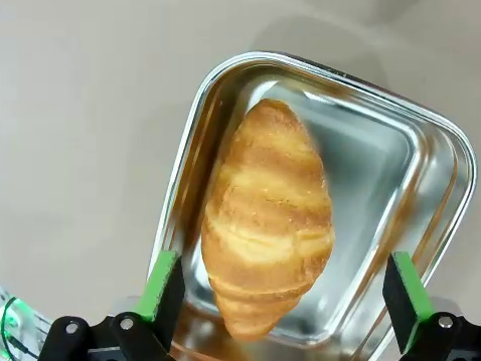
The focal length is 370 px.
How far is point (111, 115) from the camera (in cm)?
20.6
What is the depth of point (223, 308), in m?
0.19
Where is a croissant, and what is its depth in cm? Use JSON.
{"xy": [268, 215], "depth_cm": 16.7}
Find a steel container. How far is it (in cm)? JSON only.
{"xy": [442, 155], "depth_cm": 18.0}
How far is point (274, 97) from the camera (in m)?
0.19
